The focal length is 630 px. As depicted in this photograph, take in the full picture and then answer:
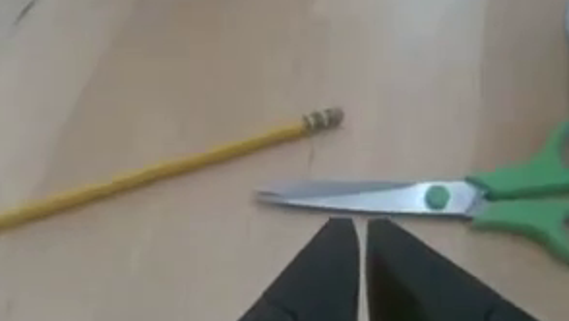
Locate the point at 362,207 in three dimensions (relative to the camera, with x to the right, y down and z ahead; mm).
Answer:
(34, 21, 274)

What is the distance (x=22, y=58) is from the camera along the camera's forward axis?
0.309 meters

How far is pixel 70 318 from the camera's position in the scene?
0.241m

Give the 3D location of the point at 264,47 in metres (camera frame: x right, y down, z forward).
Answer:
(-0.010, -0.058, 0.323)

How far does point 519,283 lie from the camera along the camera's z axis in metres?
0.260

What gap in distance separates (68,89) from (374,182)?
151 mm

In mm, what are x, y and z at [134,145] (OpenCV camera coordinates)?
(-68, -7, 286)

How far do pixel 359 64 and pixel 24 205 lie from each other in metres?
0.171

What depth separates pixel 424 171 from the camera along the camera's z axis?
0.943 feet

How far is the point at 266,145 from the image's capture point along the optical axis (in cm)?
29.0

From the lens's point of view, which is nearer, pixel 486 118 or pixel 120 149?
pixel 120 149

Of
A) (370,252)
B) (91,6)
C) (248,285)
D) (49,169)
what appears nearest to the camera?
(370,252)

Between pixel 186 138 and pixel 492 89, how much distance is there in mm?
155

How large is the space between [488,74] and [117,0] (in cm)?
19.9

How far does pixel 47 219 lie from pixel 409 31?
204 millimetres

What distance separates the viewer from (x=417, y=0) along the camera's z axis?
349mm

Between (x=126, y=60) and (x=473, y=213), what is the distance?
0.594ft

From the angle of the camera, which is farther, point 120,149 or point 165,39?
point 165,39

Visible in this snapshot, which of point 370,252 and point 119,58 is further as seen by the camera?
point 119,58

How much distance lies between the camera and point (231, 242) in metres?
0.262

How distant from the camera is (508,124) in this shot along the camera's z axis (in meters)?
0.305

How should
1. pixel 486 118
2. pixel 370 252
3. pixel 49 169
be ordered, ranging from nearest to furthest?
pixel 370 252
pixel 49 169
pixel 486 118

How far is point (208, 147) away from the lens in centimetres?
28.8
